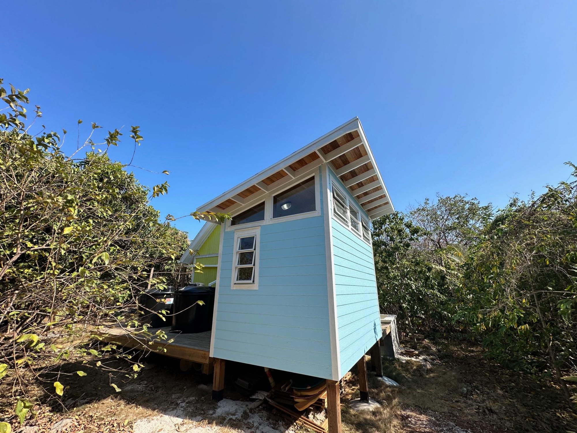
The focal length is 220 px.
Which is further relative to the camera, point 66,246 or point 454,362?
point 454,362

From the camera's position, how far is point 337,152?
14.0ft

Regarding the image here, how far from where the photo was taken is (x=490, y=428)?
413cm

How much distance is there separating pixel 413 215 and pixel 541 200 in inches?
442

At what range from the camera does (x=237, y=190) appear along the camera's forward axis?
15.3 feet

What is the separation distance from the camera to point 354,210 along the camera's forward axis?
5.95 m

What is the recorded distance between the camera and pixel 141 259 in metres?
3.39

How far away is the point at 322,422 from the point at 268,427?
42.2 inches

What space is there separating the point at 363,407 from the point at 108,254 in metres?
5.83

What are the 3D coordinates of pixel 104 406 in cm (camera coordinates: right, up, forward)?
(-339, -350, 412)

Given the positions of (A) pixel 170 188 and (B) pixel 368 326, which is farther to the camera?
(B) pixel 368 326

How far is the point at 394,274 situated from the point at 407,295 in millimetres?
890

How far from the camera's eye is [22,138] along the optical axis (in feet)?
10.0

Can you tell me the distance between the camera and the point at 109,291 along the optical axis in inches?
139

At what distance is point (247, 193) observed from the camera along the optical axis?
4.92 m

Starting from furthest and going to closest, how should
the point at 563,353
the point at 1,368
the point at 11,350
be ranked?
the point at 563,353, the point at 11,350, the point at 1,368

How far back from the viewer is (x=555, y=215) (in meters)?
3.91

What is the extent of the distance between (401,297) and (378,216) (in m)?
3.46

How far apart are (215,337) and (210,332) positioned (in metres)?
2.32

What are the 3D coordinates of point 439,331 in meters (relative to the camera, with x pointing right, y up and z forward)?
(6.62, -5.03, 9.77)

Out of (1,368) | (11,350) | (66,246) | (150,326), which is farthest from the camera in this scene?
(150,326)

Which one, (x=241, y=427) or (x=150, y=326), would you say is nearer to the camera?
(x=241, y=427)

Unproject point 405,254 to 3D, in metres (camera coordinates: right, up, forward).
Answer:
(5.19, -1.68, 9.90)
